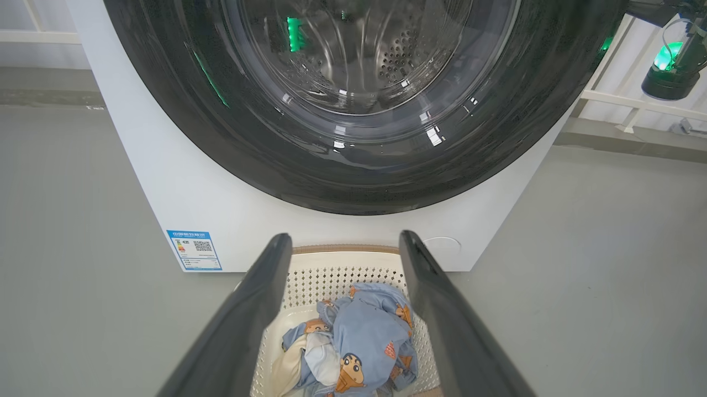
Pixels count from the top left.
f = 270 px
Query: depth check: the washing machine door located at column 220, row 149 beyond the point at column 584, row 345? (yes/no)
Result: No.
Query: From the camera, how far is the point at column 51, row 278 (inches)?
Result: The point at column 51, row 278 sits about 18.5 in away.
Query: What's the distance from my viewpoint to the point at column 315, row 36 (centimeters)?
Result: Somewhere near 31.3 cm.
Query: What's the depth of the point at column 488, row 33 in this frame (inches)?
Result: Maybe 11.8 in.
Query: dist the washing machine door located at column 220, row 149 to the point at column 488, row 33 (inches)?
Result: My estimate is 13.0 in.
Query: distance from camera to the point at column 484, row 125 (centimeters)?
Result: Depth: 32.3 cm.
